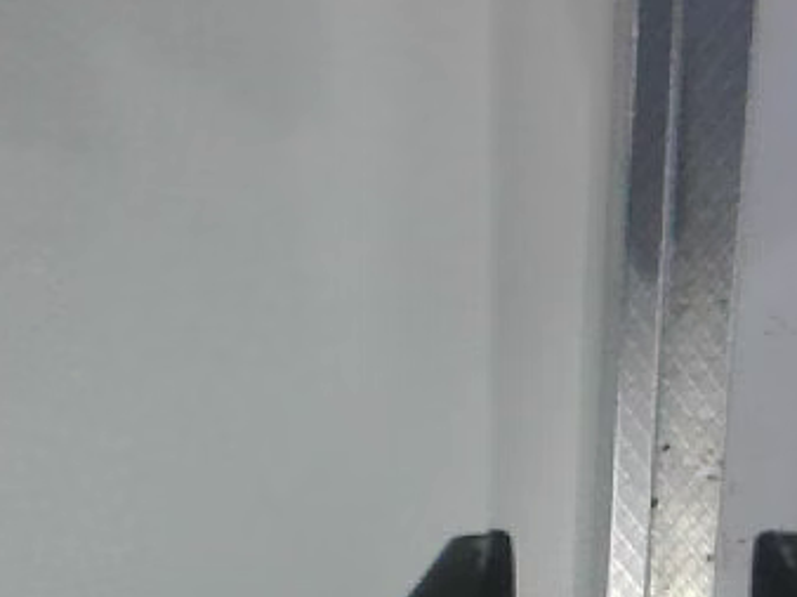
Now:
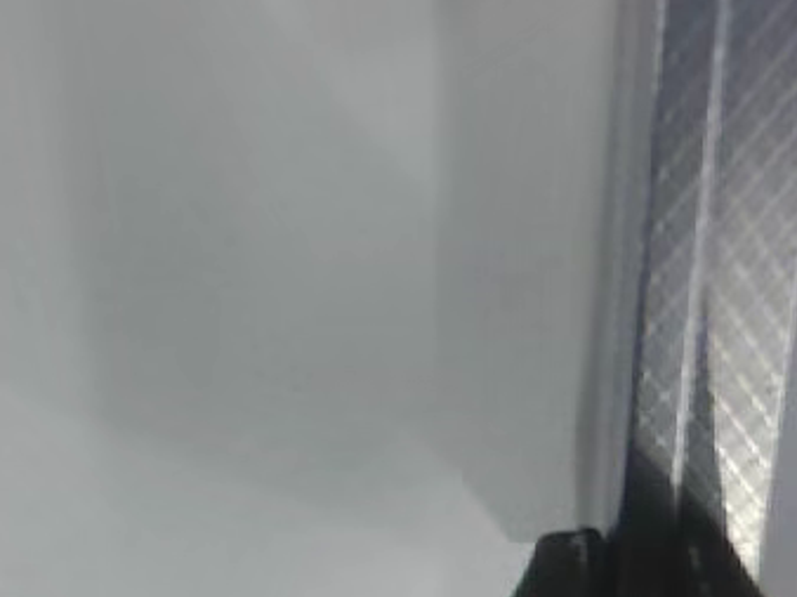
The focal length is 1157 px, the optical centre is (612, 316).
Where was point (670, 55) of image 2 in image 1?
[690, 45]
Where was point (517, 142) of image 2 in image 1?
[584, 108]
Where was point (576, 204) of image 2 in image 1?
[625, 153]
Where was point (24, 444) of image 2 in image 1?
[236, 327]
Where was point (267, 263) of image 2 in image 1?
[410, 195]
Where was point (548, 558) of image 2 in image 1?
on the gripper
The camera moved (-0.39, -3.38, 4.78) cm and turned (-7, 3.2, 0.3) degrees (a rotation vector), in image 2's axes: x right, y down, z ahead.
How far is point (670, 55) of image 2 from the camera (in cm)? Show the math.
Match in image 1: (690, 45)
Lens distortion: small
Corrected for the turn = (690, 45) rotated by (7, -3.2, -0.3) degrees = (625, -109)
Parallax in y = -109 - 55 = -164 px
Pixels from centre = -109 - 316 = -425 px
Depth = (focal length * move down - pixels from centre * move ahead) / parallax = (1157 * (-3.38) - (-425) * 4.78) / (-164) = (-3910.66 - (-2031.5)) / (-164) = -1879.16 / (-164) = 11.5 cm
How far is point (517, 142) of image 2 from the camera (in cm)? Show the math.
Match in image 1: (584, 108)
Lens distortion: small
Corrected for the turn = (584, 108) rotated by (7, -3.2, -0.3) degrees = (516, -43)
Parallax in y = -43 - 142 = -185 px
Pixels from centre = -43 - 316 = -359 px
Depth = (focal length * move down - pixels from centre * move ahead) / parallax = (1157 * (-3.38) - (-359) * 4.78) / (-185) = (-3910.66 - (-1716.02)) / (-185) = -2194.64 / (-185) = 11.9 cm
